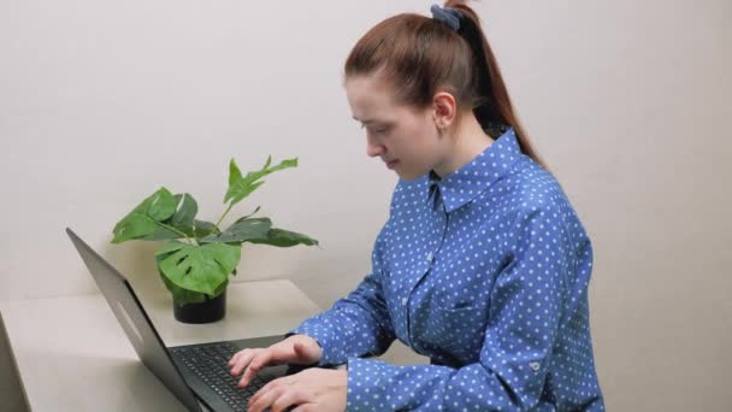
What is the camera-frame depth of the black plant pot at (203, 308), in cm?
176.4
